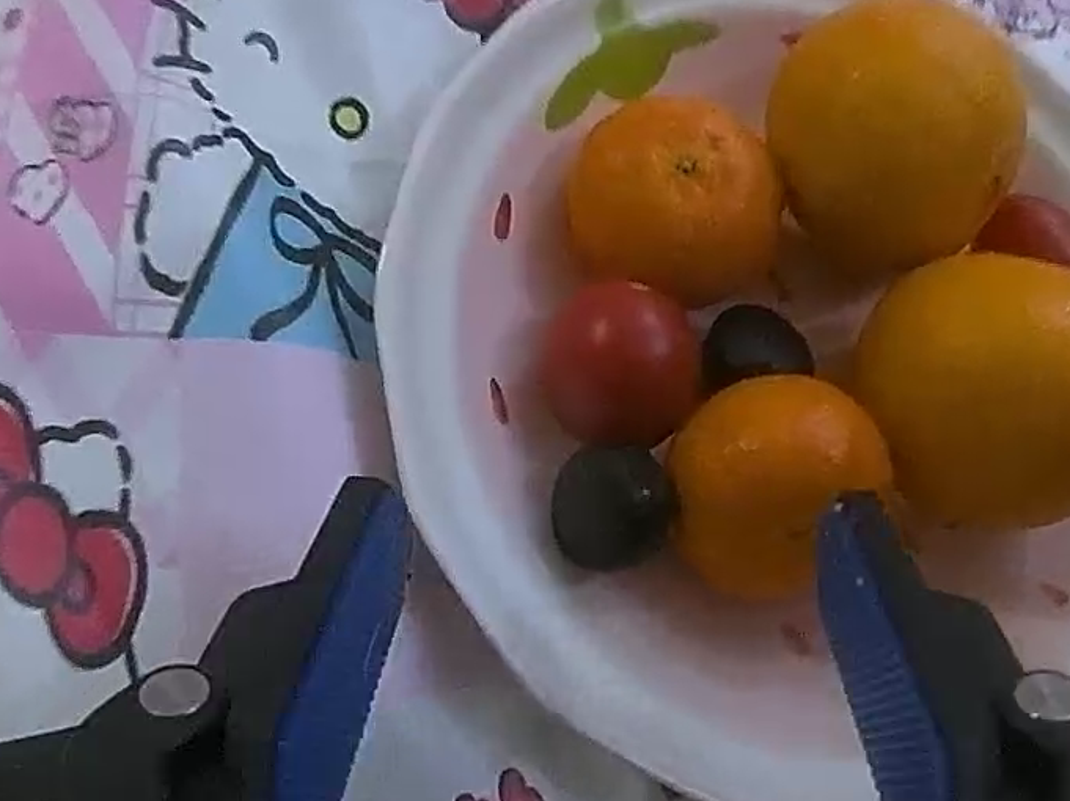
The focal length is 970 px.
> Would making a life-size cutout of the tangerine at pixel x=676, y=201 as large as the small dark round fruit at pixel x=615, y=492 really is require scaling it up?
no
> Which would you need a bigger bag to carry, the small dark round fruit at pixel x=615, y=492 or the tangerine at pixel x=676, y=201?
the tangerine
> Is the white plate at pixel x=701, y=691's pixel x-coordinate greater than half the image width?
yes
